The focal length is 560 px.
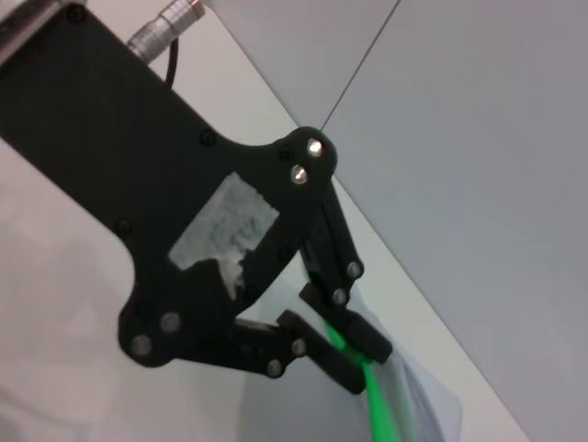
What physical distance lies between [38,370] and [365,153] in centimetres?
36.1

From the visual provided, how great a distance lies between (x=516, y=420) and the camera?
47.1 cm

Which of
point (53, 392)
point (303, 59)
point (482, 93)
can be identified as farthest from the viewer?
point (303, 59)

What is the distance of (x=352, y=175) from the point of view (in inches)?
22.97

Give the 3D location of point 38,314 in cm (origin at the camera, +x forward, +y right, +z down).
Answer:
(32.8, -14.8, 5.4)

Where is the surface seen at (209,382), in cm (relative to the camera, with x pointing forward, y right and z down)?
(34.8, -5.3, 10.0)

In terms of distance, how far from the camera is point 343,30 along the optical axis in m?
0.541

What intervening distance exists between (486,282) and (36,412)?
34.7cm

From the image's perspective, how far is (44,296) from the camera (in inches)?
13.30

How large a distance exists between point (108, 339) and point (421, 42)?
0.336m

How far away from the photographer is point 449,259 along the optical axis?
49.8cm

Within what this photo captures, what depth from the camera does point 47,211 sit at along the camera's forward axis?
0.383 metres

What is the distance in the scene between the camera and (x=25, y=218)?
0.371 m

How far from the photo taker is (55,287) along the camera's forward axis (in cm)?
34.5

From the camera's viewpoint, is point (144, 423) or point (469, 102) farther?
point (469, 102)

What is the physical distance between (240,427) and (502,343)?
0.806 ft

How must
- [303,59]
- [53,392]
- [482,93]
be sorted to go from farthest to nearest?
[303,59]
[482,93]
[53,392]

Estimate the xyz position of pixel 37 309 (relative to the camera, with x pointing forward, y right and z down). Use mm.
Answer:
(330, -149, 51)

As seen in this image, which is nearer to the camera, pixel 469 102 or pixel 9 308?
pixel 9 308

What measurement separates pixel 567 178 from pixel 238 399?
10.73 inches

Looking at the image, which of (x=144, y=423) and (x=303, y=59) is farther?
(x=303, y=59)

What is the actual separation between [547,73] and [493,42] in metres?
0.048

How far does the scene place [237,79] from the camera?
0.640 meters
